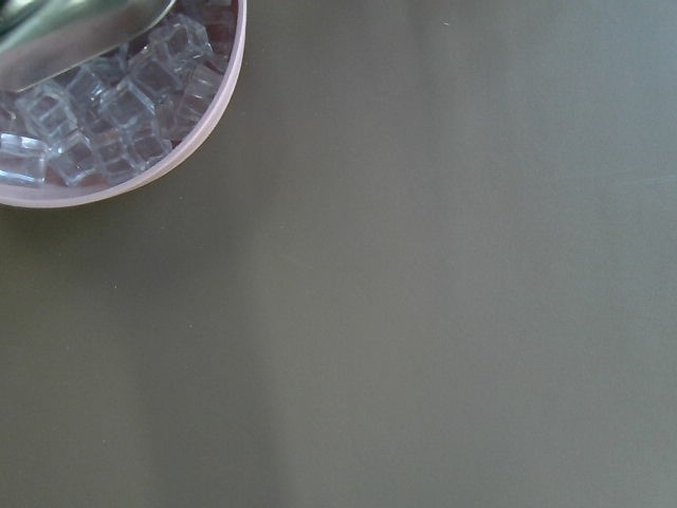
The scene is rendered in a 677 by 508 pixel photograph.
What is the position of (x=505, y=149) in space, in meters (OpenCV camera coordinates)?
(0.114, -0.071, 0.337)

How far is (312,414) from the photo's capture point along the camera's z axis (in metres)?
0.344

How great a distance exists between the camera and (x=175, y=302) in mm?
340

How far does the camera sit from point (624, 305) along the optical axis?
0.343m

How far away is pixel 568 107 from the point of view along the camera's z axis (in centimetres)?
33.6

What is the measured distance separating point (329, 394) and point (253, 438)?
6.2cm

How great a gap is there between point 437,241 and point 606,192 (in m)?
0.122

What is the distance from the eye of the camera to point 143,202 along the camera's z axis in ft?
1.103

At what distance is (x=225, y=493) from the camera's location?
13.62 inches

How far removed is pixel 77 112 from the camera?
278mm

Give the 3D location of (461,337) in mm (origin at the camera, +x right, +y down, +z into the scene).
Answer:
(85, 59, 343)

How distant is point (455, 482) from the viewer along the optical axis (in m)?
0.347

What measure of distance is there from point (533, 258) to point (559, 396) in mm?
99

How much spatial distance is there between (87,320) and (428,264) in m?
0.240

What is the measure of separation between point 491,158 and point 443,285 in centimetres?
9.4

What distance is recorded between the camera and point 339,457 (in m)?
0.346

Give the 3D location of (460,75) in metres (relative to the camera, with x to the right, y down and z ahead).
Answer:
(0.083, -0.121, 0.335)

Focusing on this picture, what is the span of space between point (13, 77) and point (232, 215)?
144 mm
